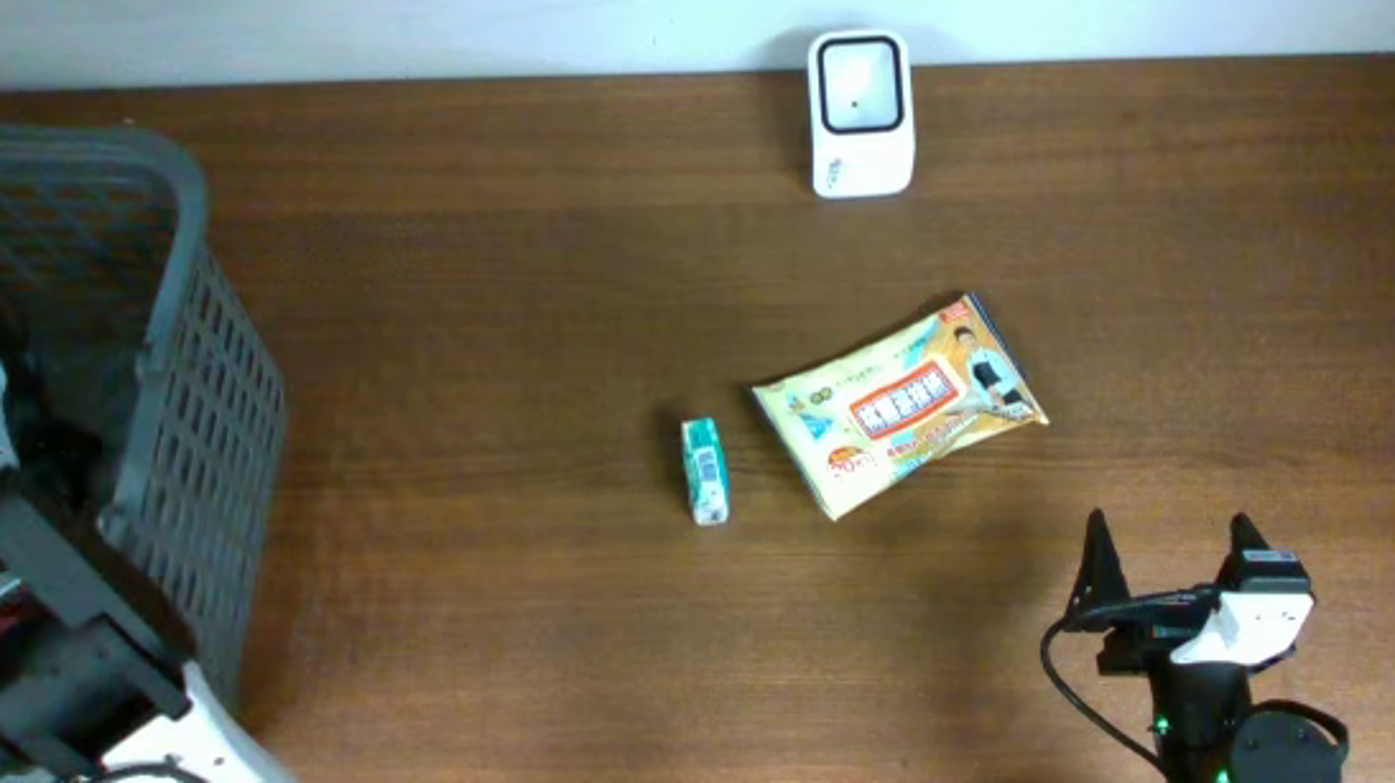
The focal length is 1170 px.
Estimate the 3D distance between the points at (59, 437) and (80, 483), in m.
0.05
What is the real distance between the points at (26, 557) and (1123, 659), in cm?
59.2
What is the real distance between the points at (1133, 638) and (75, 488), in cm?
71.2
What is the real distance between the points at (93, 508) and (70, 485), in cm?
3.2
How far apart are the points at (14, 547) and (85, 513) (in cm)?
33.9
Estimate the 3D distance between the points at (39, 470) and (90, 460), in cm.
6.0
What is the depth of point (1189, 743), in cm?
68.4
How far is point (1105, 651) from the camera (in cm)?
73.6
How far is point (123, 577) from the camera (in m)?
0.56
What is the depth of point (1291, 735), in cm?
60.5
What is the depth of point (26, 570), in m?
0.52
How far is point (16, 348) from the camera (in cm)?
70.6
